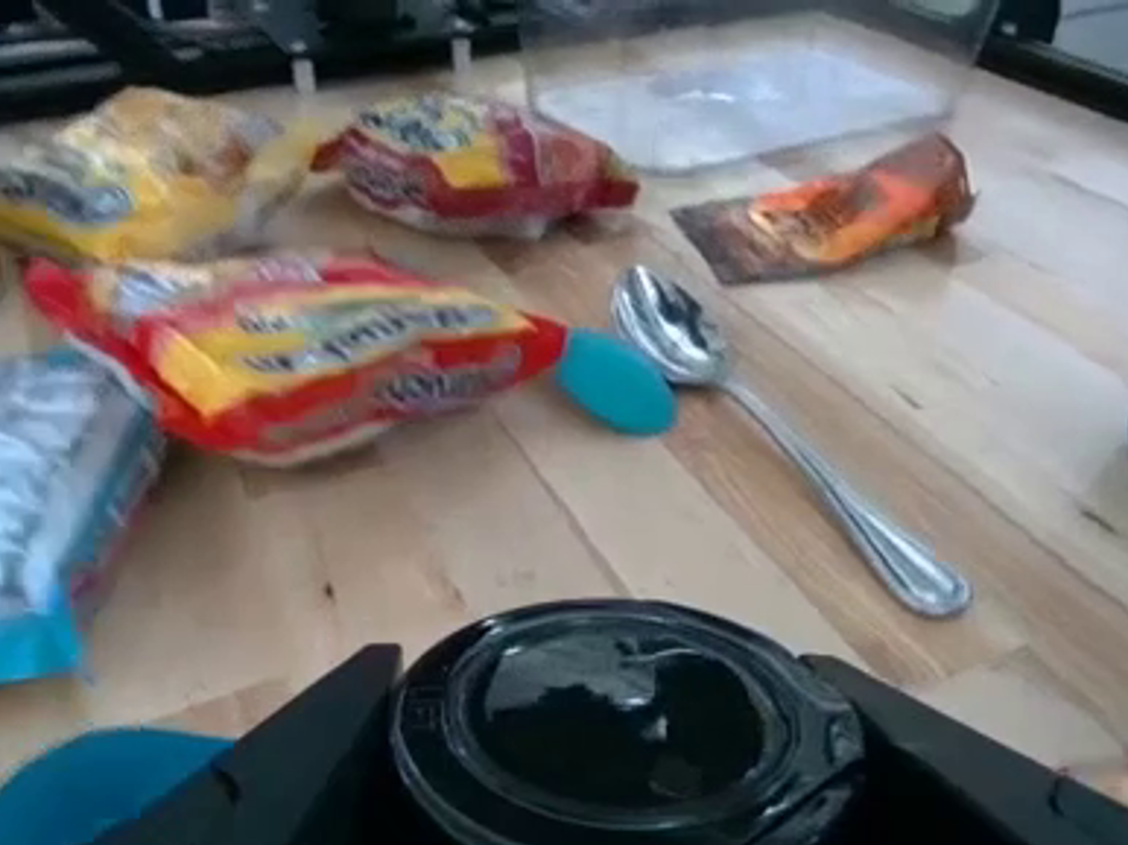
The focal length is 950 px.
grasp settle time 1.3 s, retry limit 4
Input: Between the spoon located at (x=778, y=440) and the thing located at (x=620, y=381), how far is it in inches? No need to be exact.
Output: The real-world distance between the thing located at (x=620, y=381) and the spoon located at (x=778, y=440) is approximately 2in.
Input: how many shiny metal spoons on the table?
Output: just one
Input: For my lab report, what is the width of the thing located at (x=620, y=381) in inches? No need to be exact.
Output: The span of the thing located at (x=620, y=381) from edge to edge is 2in.
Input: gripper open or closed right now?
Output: It's closed on a round, shiny black object.
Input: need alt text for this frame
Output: Wrist-camera view of a wooden table with colorful snack wrappers, a utensil and a clear plastic container.
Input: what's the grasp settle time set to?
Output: The grasp settle time is 1.3 s.
